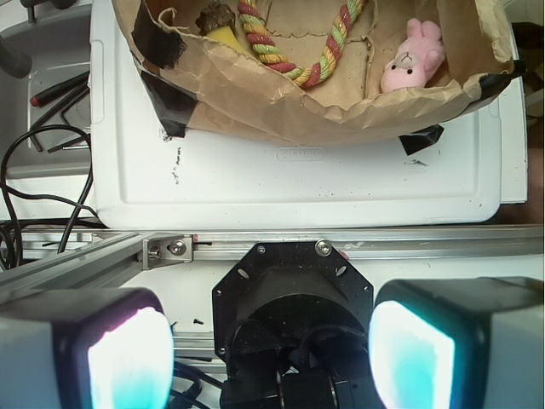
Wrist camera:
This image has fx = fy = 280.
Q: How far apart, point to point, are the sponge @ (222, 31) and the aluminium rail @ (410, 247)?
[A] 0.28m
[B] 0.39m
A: [A] 0.28m
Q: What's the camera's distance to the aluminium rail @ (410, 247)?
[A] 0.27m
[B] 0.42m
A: [A] 0.27m
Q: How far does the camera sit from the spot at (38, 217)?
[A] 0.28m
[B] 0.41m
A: [A] 0.28m
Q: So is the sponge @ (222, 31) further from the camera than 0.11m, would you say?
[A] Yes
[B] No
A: [A] Yes
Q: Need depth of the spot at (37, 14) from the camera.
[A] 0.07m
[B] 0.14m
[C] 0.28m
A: [C] 0.28m
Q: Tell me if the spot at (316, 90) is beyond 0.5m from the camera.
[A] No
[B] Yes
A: [A] No
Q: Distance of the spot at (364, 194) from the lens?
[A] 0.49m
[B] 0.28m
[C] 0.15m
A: [B] 0.28m
